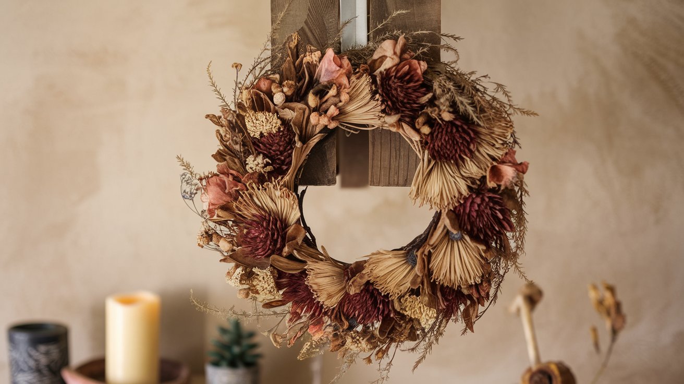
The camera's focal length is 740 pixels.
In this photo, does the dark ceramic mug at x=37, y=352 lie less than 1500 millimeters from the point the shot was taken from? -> yes
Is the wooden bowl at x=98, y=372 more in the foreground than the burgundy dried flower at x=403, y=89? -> no
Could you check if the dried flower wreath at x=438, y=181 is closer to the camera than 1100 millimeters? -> yes
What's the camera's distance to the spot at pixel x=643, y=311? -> 1104 millimeters
